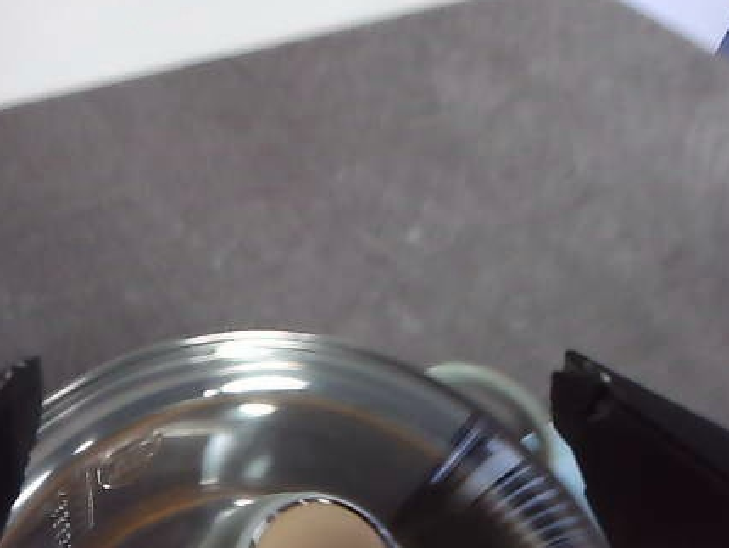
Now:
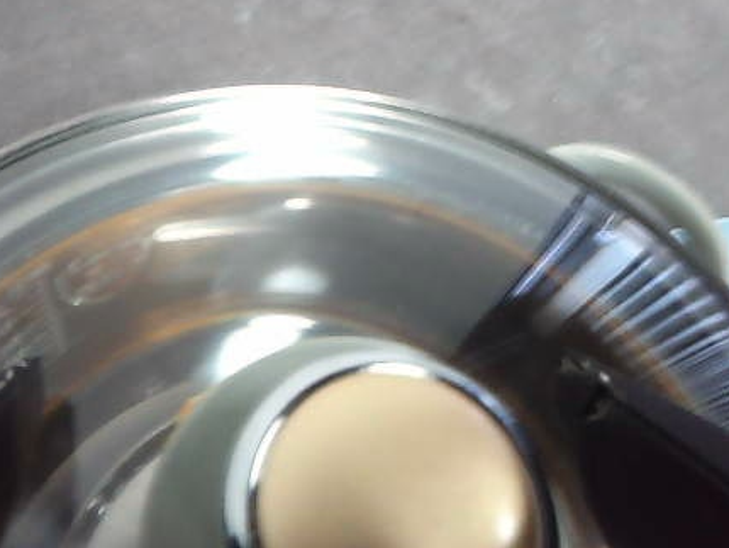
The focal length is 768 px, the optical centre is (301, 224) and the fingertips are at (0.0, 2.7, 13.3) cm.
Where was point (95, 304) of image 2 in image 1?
[119, 488]
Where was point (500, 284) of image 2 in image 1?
[420, 474]
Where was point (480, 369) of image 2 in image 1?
[408, 538]
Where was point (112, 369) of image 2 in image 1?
[122, 543]
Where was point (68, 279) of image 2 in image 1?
[105, 468]
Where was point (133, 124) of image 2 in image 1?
[156, 361]
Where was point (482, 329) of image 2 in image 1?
[407, 508]
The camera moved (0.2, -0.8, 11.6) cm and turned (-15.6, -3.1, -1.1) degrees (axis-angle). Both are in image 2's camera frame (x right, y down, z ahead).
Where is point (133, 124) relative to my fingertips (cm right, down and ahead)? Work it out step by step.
Match in image 1: (156, 361)
Lens distortion: small
With the camera's turn undone = (156, 361) rotated by (15.6, 3.1, 1.1) degrees = (200, 148)
Parallax in x = 200 - 133 = 67 px
Pixels from centre = 200 - 301 = -101 px
Depth = (focal length * move right - pixels from centre * move ahead) / parallax = (768 * 0.2 - (-101) * 11.6) / 67 = (153.6 - (-1171.6)) / 67 = 1325.2 / 67 = 19.8 cm
Right of the camera = (x - centre x) * depth / focal length = (133 - 301) * 19.8 / 768 = -4.3 cm
Down from the camera = (y - centre y) * depth / focal length = (124 - 224) * 19.8 / 768 = -2.6 cm
Offset = (right, down, depth) - fingertips = (-4.3, -2.6, 19.8) - (0.0, 2.7, 13.3) = (-4.3, -5.3, 6.5) cm
Is that point where the fingertips would close? no
